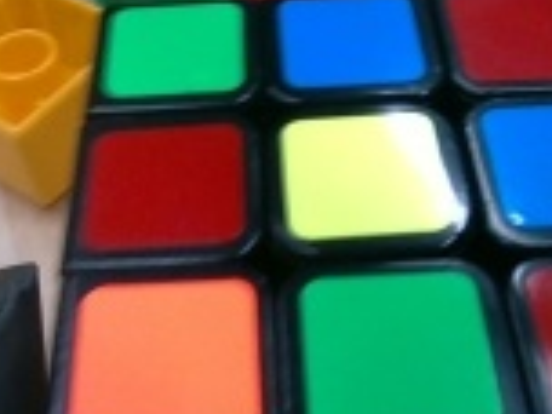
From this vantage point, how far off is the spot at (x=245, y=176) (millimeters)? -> It's about 72 millimeters away.
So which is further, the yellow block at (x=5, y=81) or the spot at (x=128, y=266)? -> Probably the yellow block at (x=5, y=81).
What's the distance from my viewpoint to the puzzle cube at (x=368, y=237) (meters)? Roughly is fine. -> Roughly 0.07 meters from the viewpoint.
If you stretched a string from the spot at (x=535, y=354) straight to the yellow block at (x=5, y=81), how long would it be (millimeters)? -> Around 105 millimeters, point to point.
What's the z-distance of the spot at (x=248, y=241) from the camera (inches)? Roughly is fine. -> The spot at (x=248, y=241) sits about 3 inches away.
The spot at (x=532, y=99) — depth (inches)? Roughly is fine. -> Estimated at 3 inches.
